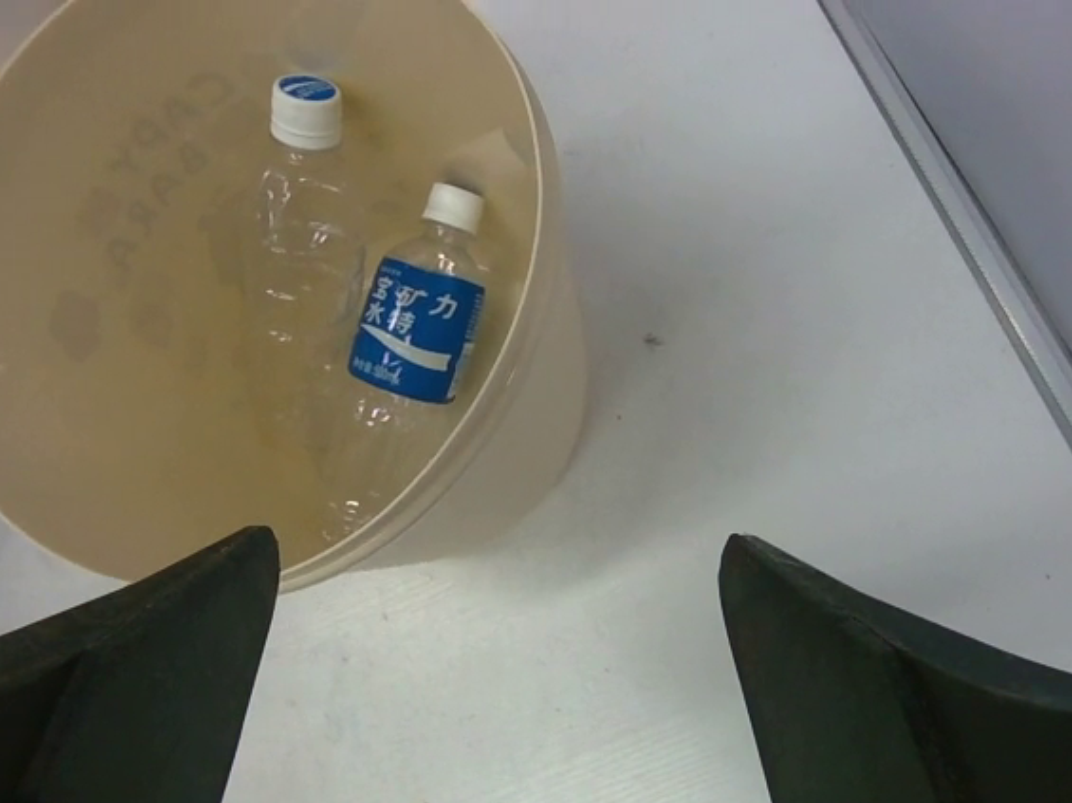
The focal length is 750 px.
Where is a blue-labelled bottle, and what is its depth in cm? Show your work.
Location: (422, 312)
Endpoints: (351, 352), (462, 379)
Apparent size = sqrt((462 - 351)^2 + (379 - 352)^2) = 114 px
Actual size ≈ 6.2 cm
Distance from the camera = focal length * actual size / apparent size = 750 * 6.2 / 114 = 40.8 cm
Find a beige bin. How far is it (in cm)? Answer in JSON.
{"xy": [84, 285], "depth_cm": 33.0}
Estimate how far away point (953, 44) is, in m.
0.414
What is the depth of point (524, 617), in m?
0.447
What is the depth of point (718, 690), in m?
0.418
